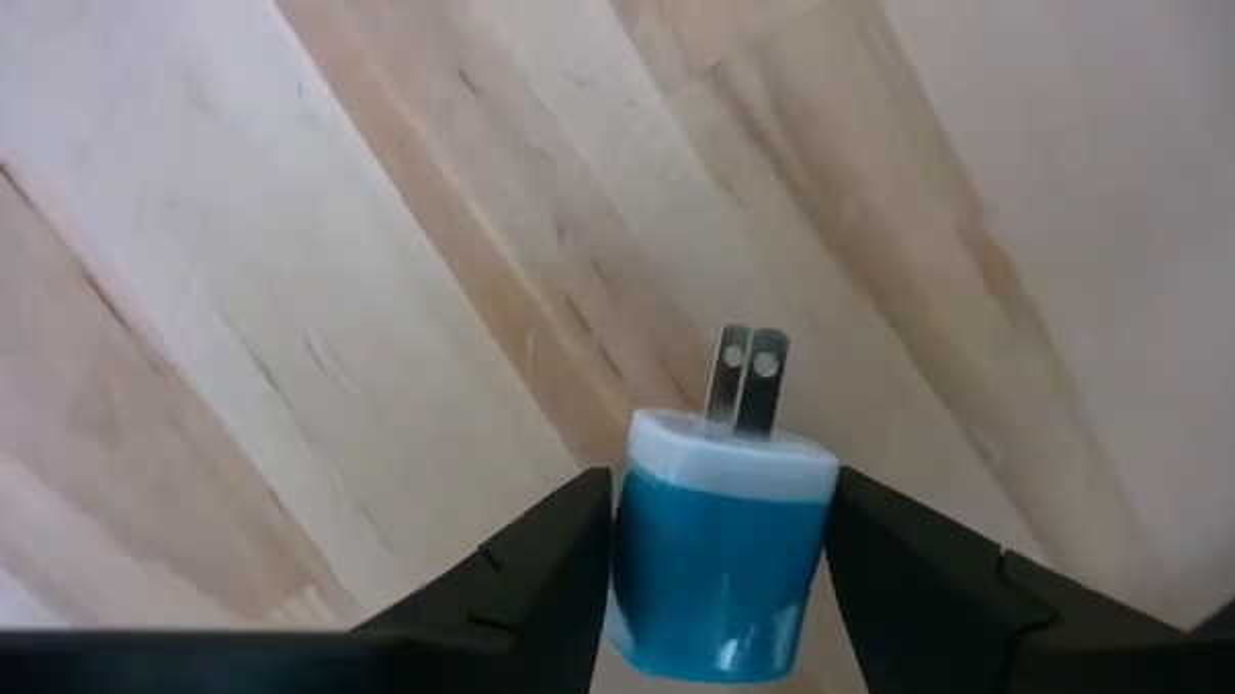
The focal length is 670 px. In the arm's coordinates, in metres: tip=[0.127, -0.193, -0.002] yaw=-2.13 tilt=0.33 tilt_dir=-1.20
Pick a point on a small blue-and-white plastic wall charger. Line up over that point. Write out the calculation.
Small blue-and-white plastic wall charger: at (717, 541)
Going straight down, the gripper lands at: (722, 490)
Gap right in the image ~ -0.006 m
Gap up in the image ~ -0.001 m
Image right, in the arm's axes = (cos(yaw), sin(yaw)) = (cos(-2.13), sin(-2.13)) = (-0.531, -0.848)
Image up, in the arm's axes = (-sin(yaw), cos(yaw)) = (0.848, -0.531)
Move = gap right * image right + gap up * image up = -0.006 * (-0.531, -0.848) + (-0.001) * (0.848, -0.531) = (0.002, 0.006) m
New position = tip + move = (0.127, -0.193) + (0.002, 0.006) = (0.129, -0.187) m
Distance to move = sqrt(0.002**2 + 0.006**2) = 0.006 m
Lined up already (within 0.02 m)? 0.006 < 0.02, so yes
